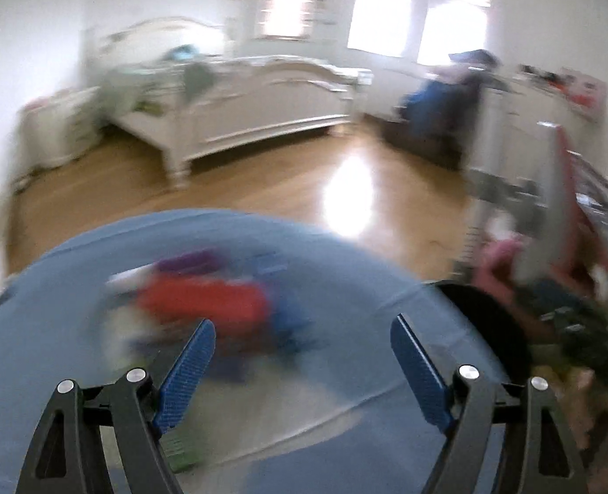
The point at x=452, y=82 and the white bed located at x=242, y=109 are 1.8 m apart.
In the real scene, the point at x=412, y=269 and the point at x=277, y=129 are separated by 1.3 m, point to point.
A string stretched from the point at x=179, y=466 to the point at x=281, y=101 would measure 1.9 m.
